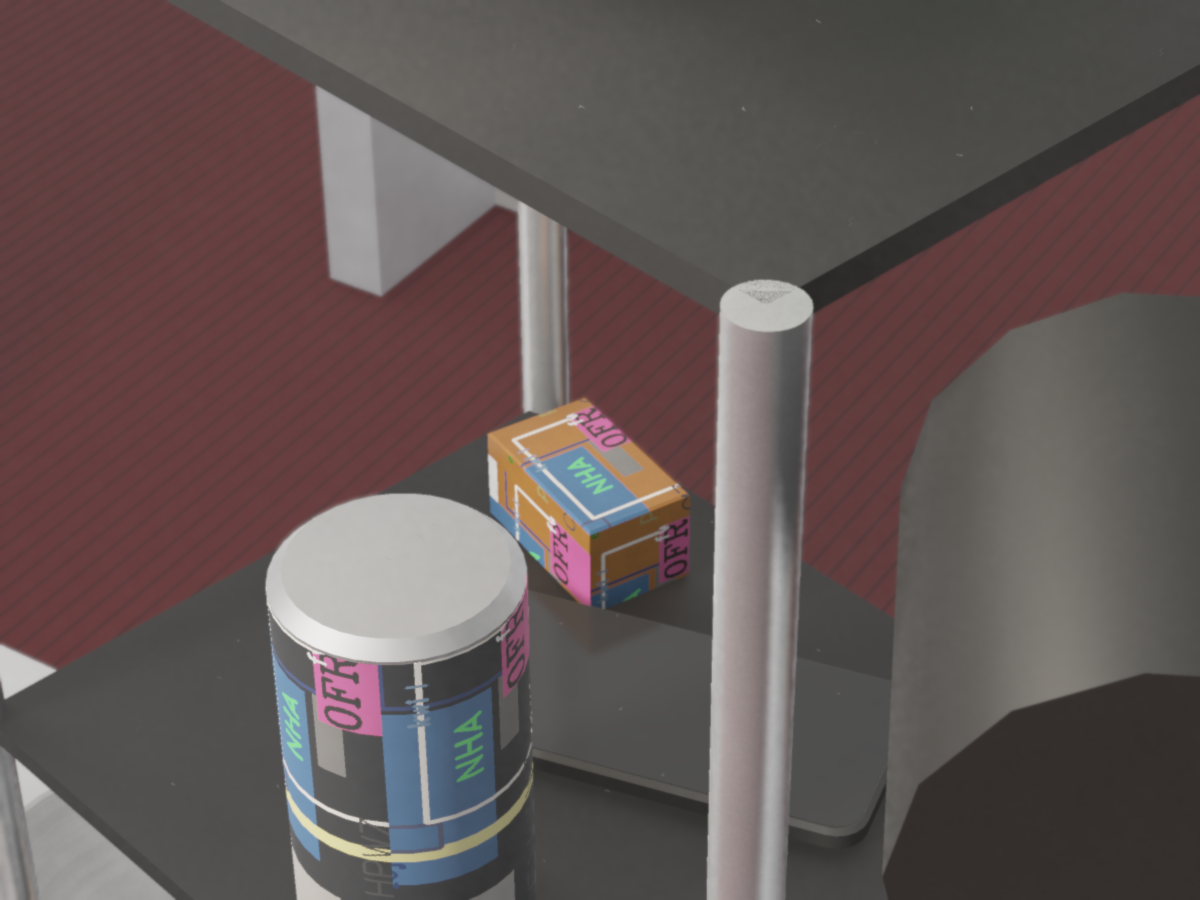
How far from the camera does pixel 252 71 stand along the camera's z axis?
3529 mm

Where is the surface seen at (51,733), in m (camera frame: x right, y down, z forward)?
(-0.164, 0.085, 0.839)

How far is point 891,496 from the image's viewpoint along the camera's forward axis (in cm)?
282.4

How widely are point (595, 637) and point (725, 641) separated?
0.342m

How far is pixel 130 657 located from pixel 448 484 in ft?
0.420

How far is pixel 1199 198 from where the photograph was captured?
10.737ft

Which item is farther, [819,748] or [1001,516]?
[819,748]

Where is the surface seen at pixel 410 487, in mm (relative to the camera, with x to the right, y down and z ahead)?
(-63, 12, 934)

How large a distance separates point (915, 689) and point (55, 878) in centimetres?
82.3

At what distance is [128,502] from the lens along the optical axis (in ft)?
9.265

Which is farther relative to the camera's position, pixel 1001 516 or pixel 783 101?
pixel 783 101

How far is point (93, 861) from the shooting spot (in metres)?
1.215

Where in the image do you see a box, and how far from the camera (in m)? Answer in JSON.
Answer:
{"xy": [589, 504], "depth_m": 0.872}

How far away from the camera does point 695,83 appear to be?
54.3 cm

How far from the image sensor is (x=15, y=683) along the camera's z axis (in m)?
1.321

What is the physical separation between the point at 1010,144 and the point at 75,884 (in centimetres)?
78.5

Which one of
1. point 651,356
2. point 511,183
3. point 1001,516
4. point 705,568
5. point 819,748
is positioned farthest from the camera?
point 651,356

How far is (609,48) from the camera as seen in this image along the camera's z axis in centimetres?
55.4
